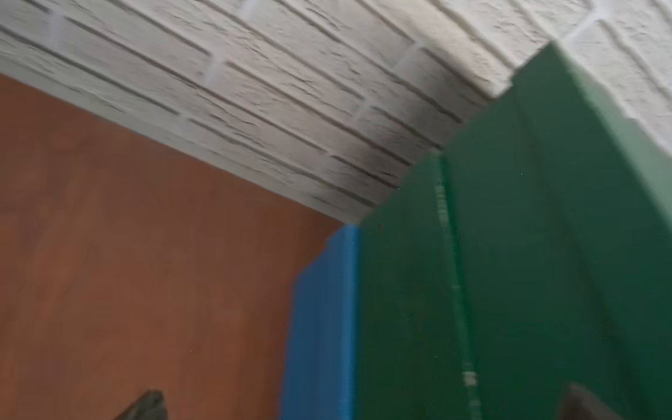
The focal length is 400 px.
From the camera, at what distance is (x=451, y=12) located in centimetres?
39.0

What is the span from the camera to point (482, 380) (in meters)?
0.23

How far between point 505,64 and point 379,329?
316 millimetres

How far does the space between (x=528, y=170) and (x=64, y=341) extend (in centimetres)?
37.2

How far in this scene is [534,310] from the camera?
21.7 centimetres

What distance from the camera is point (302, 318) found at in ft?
1.40

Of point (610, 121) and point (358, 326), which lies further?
point (358, 326)

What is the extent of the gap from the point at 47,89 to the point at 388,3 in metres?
0.37

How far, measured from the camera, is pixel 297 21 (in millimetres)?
402

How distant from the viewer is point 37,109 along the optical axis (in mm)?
423

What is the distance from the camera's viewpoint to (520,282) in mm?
231

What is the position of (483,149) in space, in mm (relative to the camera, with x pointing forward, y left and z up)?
(299, -116, 44)

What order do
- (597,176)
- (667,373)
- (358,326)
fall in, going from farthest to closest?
(358,326) → (597,176) → (667,373)

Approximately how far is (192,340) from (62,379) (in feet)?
0.32

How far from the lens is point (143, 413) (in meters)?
0.09

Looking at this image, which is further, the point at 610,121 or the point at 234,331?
the point at 234,331

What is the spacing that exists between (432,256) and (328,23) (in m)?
0.26

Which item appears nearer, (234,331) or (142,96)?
(234,331)

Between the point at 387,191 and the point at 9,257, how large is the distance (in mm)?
422

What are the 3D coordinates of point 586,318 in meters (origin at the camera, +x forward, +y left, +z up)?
(0.193, -0.125, -0.050)

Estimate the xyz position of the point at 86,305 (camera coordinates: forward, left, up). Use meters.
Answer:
(0.361, 0.208, -0.073)

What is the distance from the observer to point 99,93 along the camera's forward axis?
455mm

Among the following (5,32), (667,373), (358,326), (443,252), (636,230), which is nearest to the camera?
(667,373)
